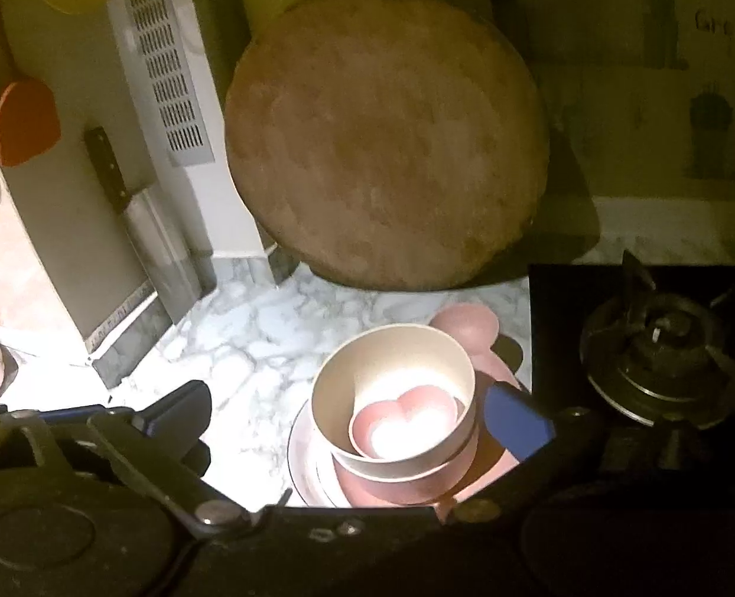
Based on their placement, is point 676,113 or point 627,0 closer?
point 627,0

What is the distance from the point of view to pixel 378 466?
256 millimetres

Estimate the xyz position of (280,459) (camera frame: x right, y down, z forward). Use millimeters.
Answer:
(-80, 151, 387)

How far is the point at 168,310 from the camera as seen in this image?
590 mm

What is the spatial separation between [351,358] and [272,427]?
150 millimetres

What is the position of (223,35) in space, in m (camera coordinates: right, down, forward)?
(-0.186, -0.342, 0.477)

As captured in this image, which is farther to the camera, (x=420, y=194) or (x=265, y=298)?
(x=265, y=298)

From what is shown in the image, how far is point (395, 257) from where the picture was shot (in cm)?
53.9

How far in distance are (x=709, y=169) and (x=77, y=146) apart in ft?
2.837

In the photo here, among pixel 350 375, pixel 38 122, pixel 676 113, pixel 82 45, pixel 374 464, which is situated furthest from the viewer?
pixel 676 113

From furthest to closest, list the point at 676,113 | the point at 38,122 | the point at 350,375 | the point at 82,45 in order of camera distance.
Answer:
the point at 676,113 > the point at 82,45 > the point at 38,122 > the point at 350,375

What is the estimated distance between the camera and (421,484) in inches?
10.74

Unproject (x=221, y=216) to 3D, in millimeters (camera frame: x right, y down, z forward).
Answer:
(-209, -117, 600)

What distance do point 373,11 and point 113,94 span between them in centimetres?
37.4

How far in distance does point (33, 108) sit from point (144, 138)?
0.206 metres

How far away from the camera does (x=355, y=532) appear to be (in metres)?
0.056

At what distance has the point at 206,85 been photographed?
48.3 centimetres

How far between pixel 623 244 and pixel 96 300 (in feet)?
2.403

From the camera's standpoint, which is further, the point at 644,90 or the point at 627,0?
the point at 644,90

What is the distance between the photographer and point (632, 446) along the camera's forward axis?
0.076m

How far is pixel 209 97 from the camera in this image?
493 mm

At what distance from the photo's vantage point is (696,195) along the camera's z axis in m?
0.508

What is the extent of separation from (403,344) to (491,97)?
0.840 feet
